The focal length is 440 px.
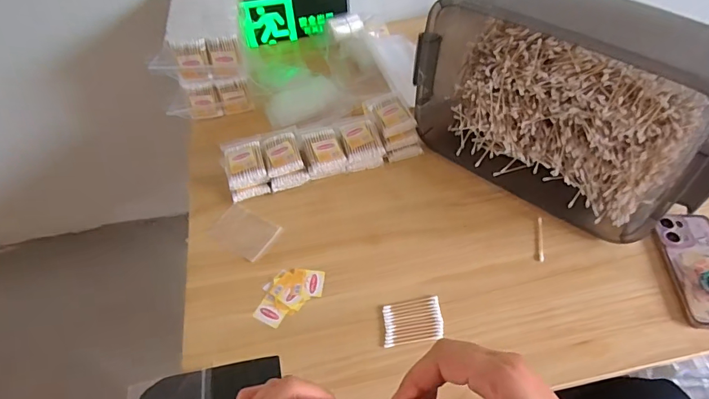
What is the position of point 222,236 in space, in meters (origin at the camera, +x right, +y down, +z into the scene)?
(-0.196, 0.056, 0.657)

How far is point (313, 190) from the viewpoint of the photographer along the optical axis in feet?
2.258

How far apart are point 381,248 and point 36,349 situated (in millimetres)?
1071

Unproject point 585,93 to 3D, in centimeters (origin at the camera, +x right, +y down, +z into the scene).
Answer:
(32.3, -14.8, 61.9)

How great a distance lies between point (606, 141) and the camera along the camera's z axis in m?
0.601

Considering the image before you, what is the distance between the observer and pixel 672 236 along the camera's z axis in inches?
23.97

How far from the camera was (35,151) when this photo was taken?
65.15 inches

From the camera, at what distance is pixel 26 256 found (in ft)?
3.809

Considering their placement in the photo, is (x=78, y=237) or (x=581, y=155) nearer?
(x=581, y=155)

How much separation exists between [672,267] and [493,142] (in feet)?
0.959

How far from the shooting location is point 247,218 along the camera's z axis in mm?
675

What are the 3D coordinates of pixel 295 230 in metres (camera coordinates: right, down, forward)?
(-0.087, 0.045, 0.655)

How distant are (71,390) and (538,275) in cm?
127.7

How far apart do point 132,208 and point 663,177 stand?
5.967 feet

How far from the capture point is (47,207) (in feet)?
5.541

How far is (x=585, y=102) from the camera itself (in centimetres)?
61.8

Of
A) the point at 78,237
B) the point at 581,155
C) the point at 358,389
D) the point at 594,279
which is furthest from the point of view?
the point at 78,237

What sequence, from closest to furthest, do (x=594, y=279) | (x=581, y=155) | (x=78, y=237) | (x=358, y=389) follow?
(x=358, y=389) → (x=594, y=279) → (x=581, y=155) → (x=78, y=237)

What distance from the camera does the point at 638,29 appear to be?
61.0 cm

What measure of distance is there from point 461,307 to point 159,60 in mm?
609

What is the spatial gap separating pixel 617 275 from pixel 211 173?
63.5cm

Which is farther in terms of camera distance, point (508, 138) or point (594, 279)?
point (508, 138)
